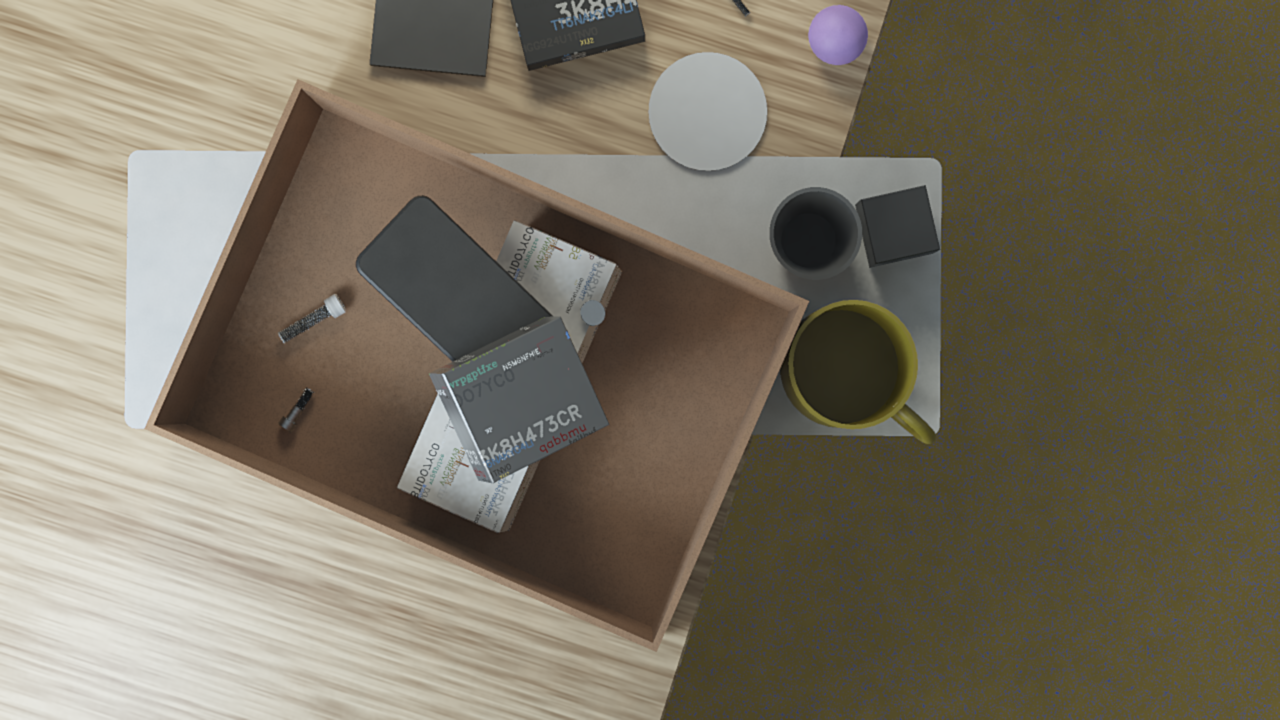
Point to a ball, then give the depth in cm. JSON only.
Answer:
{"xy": [838, 35], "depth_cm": 173.5}

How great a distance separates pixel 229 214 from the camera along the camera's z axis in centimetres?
177.4

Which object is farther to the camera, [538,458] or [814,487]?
[814,487]

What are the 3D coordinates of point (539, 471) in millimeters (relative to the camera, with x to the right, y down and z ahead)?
(-73, 81, 1768)

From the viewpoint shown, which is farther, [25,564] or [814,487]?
[814,487]

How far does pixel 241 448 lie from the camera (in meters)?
1.768

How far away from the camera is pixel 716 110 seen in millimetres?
1772

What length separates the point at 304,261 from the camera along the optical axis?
1.771 metres

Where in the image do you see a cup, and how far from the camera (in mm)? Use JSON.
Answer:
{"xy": [815, 233], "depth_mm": 1770}

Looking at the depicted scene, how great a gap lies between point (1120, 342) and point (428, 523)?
95.2cm

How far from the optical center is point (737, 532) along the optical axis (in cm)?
245.4

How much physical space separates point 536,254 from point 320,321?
0.178 m

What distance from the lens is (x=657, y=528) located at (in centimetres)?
176.7

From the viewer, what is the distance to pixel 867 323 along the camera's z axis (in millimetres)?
1769

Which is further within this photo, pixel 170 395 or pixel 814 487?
pixel 814 487

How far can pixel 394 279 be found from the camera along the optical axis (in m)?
1.665

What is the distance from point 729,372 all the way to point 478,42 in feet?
0.990

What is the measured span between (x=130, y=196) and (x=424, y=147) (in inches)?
9.08

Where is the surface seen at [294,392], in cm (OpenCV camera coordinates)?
(-25.2, 2.4, 176.9)
